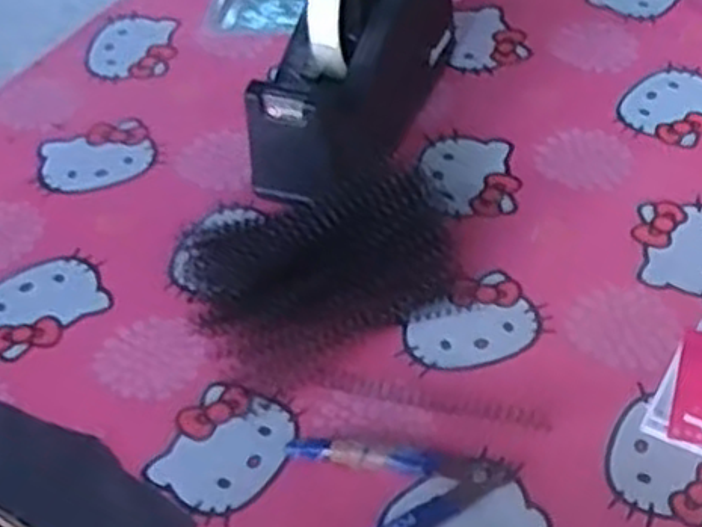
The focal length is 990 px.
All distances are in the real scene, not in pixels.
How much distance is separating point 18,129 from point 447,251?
0.36 metres

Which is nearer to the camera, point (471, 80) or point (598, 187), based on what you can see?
point (598, 187)

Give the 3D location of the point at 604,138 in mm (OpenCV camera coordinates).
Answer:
(183, -91, 710)

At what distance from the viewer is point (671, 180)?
0.67 m

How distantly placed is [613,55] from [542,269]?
23.7cm

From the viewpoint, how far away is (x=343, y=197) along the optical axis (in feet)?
2.08

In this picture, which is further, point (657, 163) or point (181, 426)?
point (657, 163)

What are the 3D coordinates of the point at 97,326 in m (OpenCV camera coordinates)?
(-0.158, 0.042, 0.656)

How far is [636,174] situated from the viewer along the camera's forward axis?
0.68 metres

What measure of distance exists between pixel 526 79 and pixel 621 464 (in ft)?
1.16

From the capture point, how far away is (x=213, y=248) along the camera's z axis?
2.148 ft

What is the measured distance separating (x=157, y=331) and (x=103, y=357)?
3.6 centimetres

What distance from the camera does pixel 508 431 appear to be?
0.56 meters

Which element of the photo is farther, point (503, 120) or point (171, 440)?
point (503, 120)

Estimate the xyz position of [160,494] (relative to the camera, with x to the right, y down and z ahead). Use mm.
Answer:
(-103, 128, 556)

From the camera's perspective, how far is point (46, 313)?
66.8 cm

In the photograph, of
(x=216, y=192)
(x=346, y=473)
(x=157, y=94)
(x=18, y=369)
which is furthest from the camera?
(x=157, y=94)

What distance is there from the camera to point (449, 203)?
672 mm

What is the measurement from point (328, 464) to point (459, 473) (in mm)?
73

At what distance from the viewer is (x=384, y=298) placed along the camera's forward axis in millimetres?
620

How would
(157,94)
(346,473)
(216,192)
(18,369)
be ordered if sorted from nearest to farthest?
(346,473) < (18,369) < (216,192) < (157,94)

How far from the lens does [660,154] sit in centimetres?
69.1
